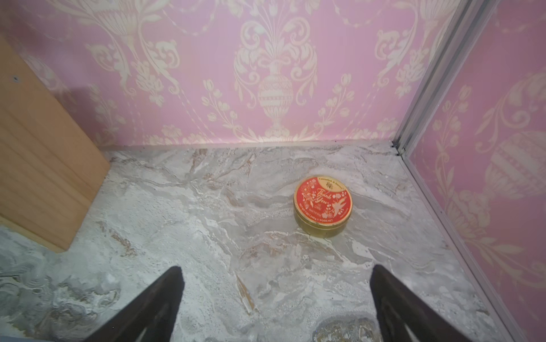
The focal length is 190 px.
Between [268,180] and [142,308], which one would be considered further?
[268,180]

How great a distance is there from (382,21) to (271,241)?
407 mm

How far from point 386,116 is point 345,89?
5.20 inches

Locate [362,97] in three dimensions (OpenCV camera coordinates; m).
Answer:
(0.203, -0.149, 0.434)

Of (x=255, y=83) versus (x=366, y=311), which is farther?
(x=255, y=83)

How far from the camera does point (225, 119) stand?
1.561 feet

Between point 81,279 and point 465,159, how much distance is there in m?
0.67

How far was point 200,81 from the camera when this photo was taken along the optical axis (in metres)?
0.41

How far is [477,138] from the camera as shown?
325mm

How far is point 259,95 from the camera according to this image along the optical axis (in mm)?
431

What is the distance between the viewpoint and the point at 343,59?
38.1cm

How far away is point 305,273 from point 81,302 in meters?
0.32

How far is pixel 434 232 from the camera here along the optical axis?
0.32 metres

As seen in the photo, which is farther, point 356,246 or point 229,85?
point 229,85

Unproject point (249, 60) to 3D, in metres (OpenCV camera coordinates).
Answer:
(-0.046, -0.200, 0.383)

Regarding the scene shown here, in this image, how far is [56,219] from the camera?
0.32 meters

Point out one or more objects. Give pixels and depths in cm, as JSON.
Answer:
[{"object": "red tin", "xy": [323, 203], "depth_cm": 31.8}]

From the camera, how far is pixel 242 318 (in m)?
0.25
